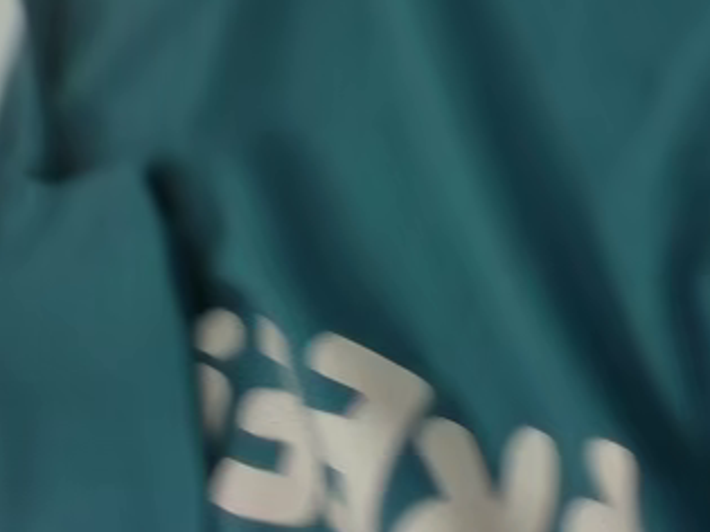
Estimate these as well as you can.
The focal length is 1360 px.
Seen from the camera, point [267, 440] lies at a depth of 37.1 centimetres.
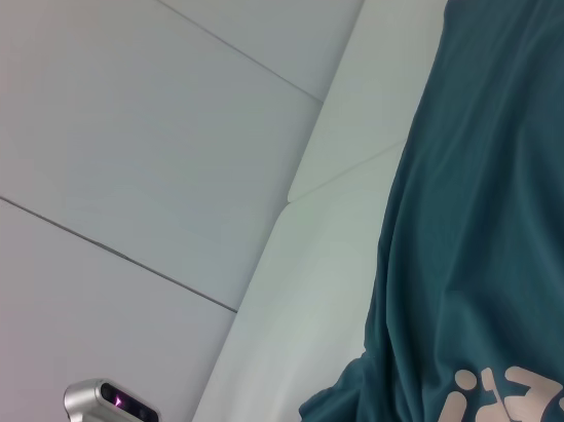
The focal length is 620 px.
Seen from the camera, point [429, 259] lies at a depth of 50.2 centimetres.
